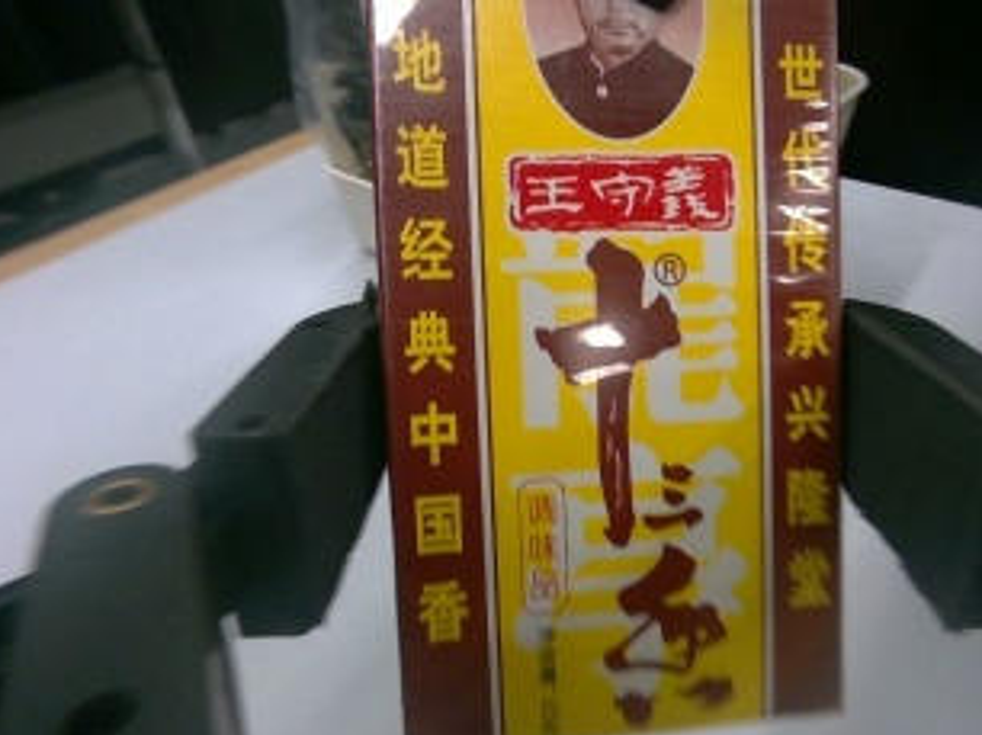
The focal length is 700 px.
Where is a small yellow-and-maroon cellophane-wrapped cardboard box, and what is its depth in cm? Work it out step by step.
Position in the image: (608, 197)
Edge pixels: (389, 380), (835, 373)
Size in the image = √((835 - 389)² + (380 - 373)²) = 446 px
Physical size ≈ 5.3 cm
Depth = focal length × physical size / size in the image = 700 × 5.3 / 446 = 8.3 cm
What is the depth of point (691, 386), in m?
0.08
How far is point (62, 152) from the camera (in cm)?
151.3
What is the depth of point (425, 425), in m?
0.08
